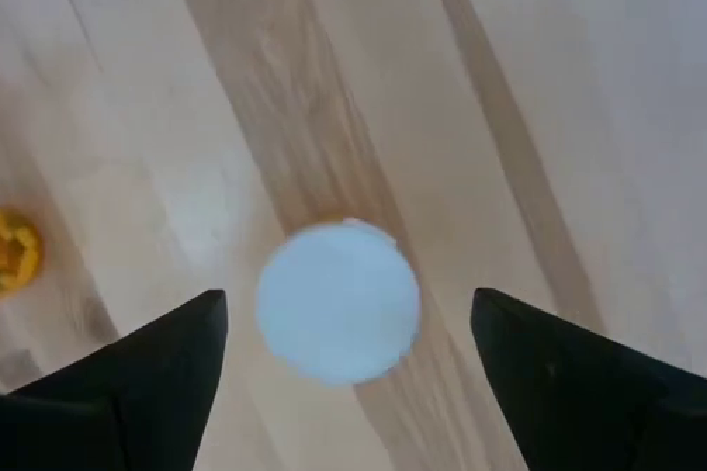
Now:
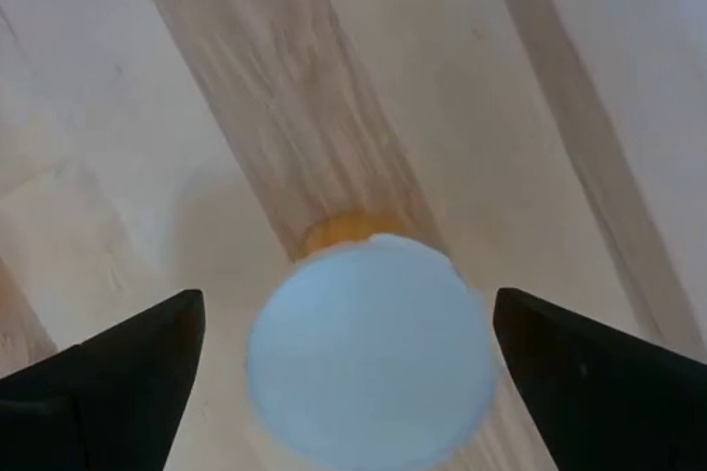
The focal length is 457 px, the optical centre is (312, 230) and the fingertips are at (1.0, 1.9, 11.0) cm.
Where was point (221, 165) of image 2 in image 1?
[242, 167]
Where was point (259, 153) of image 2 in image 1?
[272, 160]
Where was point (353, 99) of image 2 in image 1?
[346, 123]
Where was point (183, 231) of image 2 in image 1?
[210, 217]
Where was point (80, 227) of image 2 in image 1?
[133, 209]
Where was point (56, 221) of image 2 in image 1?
[115, 203]
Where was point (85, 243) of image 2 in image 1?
[135, 224]
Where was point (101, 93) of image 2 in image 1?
[157, 109]
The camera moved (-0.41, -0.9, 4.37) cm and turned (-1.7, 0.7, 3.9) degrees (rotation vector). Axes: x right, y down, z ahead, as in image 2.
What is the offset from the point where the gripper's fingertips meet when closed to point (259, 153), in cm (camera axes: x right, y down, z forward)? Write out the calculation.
In image 1: (272, 160)
Lens distortion: small
Without the rotation = (272, 160) rotated by (1.7, -0.7, -3.9) degrees = (261, 149)
Shift in y = 149 - 153 = -4 px, too small to triangulate
Depth by eye ~ 14.0 cm
Right of the camera = (x - centre x) * depth / focal length = (259 - 312) * 14.0 / 457 = -1.6 cm
Down from the camera = (y - centre y) * depth / focal length = (153 - 230) * 14.0 / 457 = -2.4 cm
Offset = (right, down, depth) - fingertips = (-1.6, -2.4, 14.0) - (1.0, 1.9, 11.0) = (-2.6, -4.3, 3.0) cm
Between the fingers? no
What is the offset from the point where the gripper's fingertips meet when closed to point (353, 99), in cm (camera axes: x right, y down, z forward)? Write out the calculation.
In image 1: (346, 123)
Lens distortion: small
Without the rotation = (346, 123) rotated by (1.7, -0.7, -3.9) degrees = (333, 107)
Shift in x = 333 - 353 = -20 px
Pixels from centre = 333 - 312 = 21 px
Depth = (focal length * move right - pixels from centre * move ahead) / shift = (457 * (-0.41) - 21 * 4.37) / (-20) = (-187.37 - 91.77) / (-20) = -279.14 / (-20) = 14.0 cm
Right of the camera = (x - centre x) * depth / focal length = (353 - 312) * 14.0 / 457 = 1.3 cm
Down from the camera = (y - centre y) * depth / focal length = (99 - 230) * 14.0 / 457 = -4.0 cm
Offset = (right, down, depth) - fingertips = (1.3, -4.0, 14.0) - (1.0, 1.9, 11.0) = (0.3, -5.9, 3.0) cm
Between the fingers? no
